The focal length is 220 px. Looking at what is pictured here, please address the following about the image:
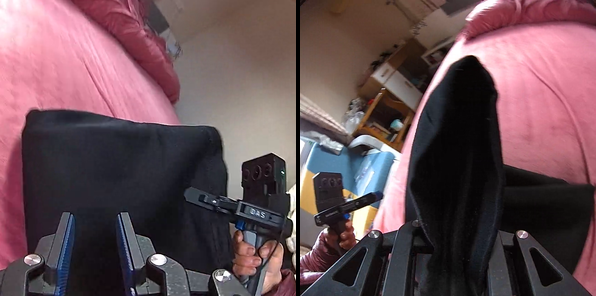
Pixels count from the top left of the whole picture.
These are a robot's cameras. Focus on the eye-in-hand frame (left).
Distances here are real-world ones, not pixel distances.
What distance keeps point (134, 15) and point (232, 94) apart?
1402 mm

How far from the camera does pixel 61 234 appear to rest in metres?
0.094

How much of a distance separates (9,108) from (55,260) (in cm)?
28.4

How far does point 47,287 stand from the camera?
6.2cm

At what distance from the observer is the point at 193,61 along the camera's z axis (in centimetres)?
247.0

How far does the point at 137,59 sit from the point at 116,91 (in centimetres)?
75.0

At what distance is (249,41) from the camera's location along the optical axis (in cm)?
219.8

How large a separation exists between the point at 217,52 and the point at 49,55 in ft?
7.858

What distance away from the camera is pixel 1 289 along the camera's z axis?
4.9cm

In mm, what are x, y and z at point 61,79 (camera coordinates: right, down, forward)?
(-192, -161, 448)

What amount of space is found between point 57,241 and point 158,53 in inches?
62.26

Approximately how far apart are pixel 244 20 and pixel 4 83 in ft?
9.683

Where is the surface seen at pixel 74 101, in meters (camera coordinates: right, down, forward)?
(-0.161, -0.107, 0.457)

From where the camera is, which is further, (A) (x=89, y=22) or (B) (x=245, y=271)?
(A) (x=89, y=22)

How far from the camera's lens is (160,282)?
7.4 centimetres

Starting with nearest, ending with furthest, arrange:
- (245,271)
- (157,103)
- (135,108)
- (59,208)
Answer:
(59,208)
(245,271)
(135,108)
(157,103)

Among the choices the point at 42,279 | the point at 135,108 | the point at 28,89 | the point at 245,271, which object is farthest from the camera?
the point at 135,108

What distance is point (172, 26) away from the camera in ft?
7.371

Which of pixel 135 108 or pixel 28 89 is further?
pixel 135 108

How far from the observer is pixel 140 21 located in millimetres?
1370

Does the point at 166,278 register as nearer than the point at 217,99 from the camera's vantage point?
Yes

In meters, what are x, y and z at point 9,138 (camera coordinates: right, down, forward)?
(-0.189, -0.015, 0.254)

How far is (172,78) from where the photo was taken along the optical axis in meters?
1.730
